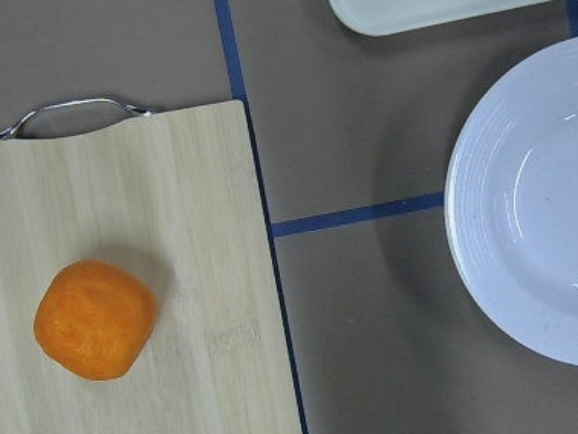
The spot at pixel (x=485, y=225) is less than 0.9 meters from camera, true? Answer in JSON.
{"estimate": true}
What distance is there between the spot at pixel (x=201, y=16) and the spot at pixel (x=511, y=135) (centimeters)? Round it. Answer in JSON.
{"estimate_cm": 23}
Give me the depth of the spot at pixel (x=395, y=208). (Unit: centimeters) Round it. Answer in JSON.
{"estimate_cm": 51}
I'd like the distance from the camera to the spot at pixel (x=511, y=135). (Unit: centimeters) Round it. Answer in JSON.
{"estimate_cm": 48}
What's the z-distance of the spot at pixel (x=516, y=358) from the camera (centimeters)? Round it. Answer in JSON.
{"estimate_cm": 52}
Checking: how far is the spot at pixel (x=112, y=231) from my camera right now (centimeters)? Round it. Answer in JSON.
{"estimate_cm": 49}
